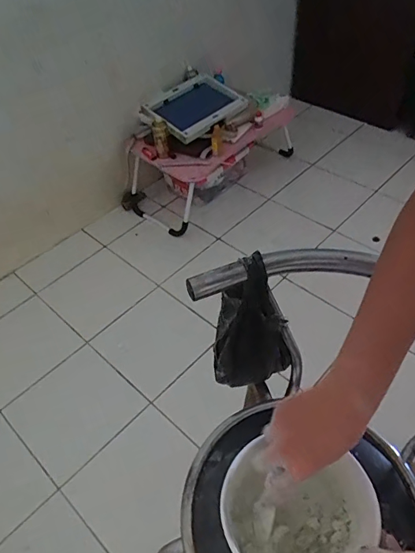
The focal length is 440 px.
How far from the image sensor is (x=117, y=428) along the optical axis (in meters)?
1.50

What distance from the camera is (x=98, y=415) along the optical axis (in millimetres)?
1482

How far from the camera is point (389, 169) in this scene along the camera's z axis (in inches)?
85.21

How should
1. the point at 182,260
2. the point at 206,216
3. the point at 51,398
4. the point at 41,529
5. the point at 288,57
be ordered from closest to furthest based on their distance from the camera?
the point at 41,529, the point at 51,398, the point at 182,260, the point at 206,216, the point at 288,57

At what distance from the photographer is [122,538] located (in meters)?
1.02

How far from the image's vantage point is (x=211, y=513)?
59.2cm

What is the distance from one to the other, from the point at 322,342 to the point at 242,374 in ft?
1.79

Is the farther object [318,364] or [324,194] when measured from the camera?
[324,194]

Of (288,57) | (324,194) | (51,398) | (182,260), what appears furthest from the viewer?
(288,57)

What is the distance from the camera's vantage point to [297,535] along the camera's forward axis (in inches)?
21.60

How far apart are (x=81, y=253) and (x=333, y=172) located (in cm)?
123.8

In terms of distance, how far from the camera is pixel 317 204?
203.1 centimetres

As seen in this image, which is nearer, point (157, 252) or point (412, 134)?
point (157, 252)

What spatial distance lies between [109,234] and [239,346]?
1223 millimetres

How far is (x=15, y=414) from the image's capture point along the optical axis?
1.34 meters

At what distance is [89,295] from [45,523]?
69.9 cm

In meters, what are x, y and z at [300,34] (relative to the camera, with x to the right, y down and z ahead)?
(0.518, -1.342, 2.414)

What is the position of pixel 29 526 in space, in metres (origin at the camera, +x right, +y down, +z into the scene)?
(-0.428, 0.600, 1.045)

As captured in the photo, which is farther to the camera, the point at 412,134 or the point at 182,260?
the point at 412,134

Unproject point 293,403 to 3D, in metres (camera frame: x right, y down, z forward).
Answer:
(0.091, 0.135, 0.462)

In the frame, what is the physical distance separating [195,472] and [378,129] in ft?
6.79

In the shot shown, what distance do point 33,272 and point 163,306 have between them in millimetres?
552

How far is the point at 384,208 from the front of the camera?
185.0 centimetres
